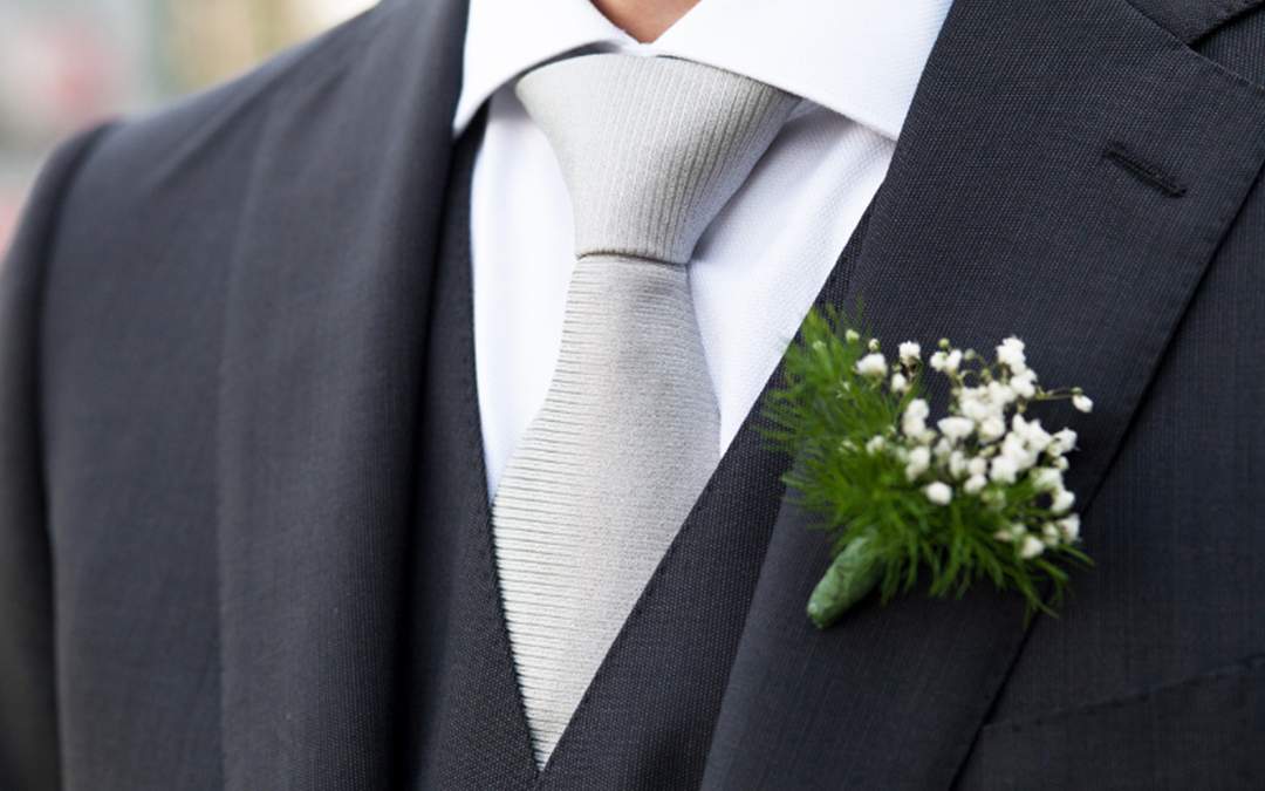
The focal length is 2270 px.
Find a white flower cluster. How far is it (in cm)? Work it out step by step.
Pixel: (983, 437)
Edge pixels: (872, 343), (1079, 527)
Size in pixels = √((1079 − 872)² + (527 − 343)²) = 277 px
Real size ≈ 6.0 cm
Depth = focal length × real size ÷ size in pixels = 2270 × 6.0 ÷ 277 = 49.2 cm
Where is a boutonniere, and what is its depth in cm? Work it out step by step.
Pixel: (925, 470)
Edge pixels: (786, 381), (1087, 564)
Size in pixels = √((1087 − 786)² + (564 − 381)²) = 352 px
Real size ≈ 7.7 cm
Depth = focal length × real size ÷ size in pixels = 2270 × 7.7 ÷ 352 = 49.7 cm
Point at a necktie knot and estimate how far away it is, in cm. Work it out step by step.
Pixel: (650, 145)
Edge pixels: (549, 141), (764, 148)
Size in pixels = √((764 − 549)² + (148 − 141)²) = 215 px
Real size ≈ 5.5 cm
Depth = focal length × real size ÷ size in pixels = 2270 × 5.5 ÷ 215 = 58.1 cm
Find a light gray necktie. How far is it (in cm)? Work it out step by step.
Pixel: (619, 359)
Edge pixels: (542, 763), (669, 60)
Size in pixels = √((669 − 542)² + (763 − 60)²) = 714 px
Real size ≈ 18.0 cm
Depth = focal length × real size ÷ size in pixels = 2270 × 18.0 ÷ 714 = 57.2 cm
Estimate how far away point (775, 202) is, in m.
0.58
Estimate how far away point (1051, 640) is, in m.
0.51
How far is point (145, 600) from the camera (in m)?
0.63
